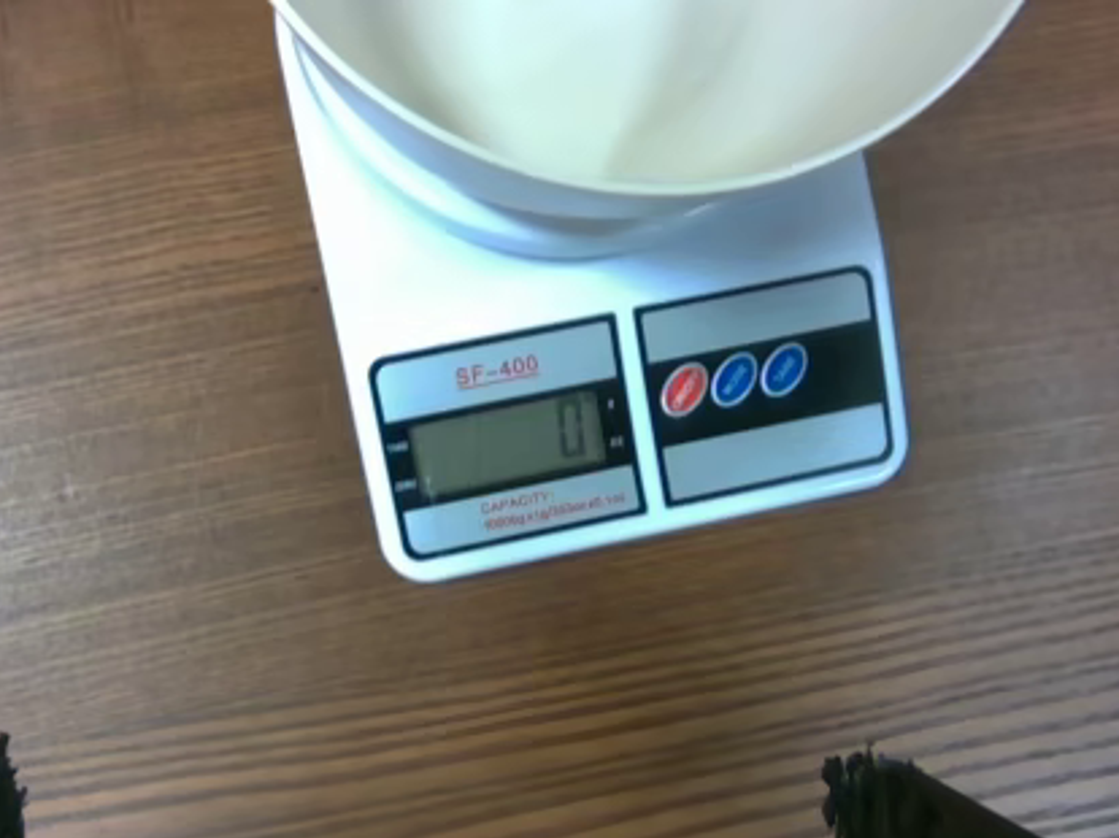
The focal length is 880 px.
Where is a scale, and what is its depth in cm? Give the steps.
Position in the image: (641, 390)
Endpoints: (334, 307), (871, 197)
Span in the image = sqrt((871 - 334)^2 + (307 - 197)^2) = 548 px
Physical span ≈ 15.0 cm
Depth = focal length * physical span / span in the image = 880 * 15.0 / 548 = 24.1 cm
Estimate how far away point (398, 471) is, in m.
0.23
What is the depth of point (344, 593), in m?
0.25
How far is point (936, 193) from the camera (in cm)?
26.5
